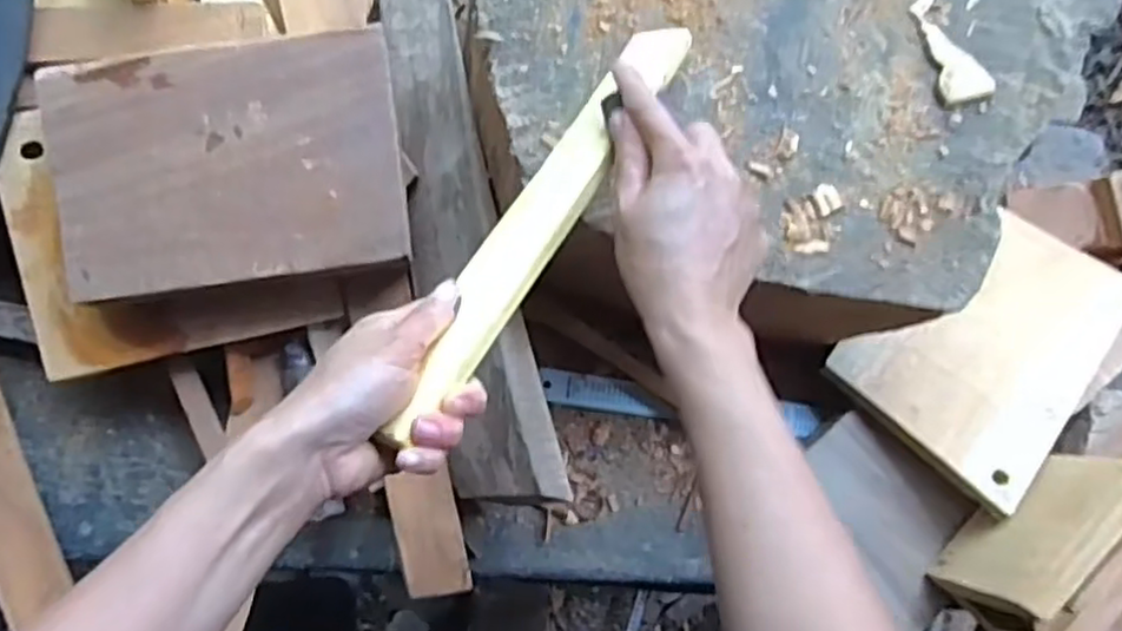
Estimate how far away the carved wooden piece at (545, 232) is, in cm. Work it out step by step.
Opposite edges: (668, 28), (386, 445)
True span ≈ 28.1 cm
Span in the image = √((668 - 386)² + (445 - 28)²) = 503 px
Focal length ≈ 820 px
Distance = focal length × true span / span in the image = 820 × 28.1 / 503 = 45.8 cm
